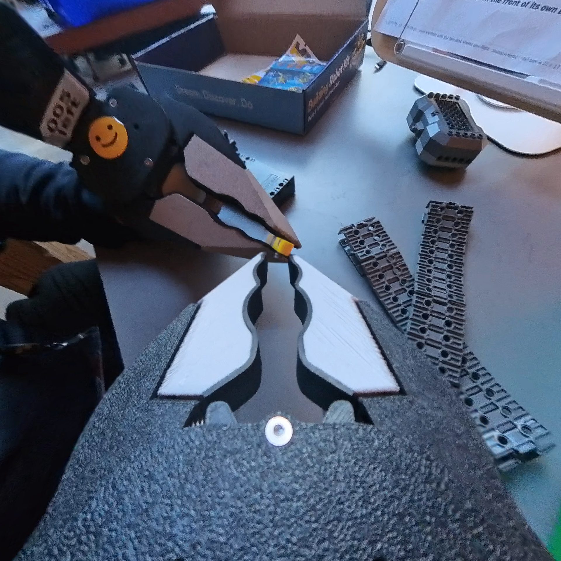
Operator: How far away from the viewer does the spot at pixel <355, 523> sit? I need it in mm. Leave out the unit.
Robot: 40
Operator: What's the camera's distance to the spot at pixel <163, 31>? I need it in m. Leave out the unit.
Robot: 0.541
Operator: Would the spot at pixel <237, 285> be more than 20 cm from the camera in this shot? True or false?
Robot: false
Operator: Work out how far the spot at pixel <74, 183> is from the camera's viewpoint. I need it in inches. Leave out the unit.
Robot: 9.3
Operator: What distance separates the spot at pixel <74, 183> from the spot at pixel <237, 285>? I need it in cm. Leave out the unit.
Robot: 25.0
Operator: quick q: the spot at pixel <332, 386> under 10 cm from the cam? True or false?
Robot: true
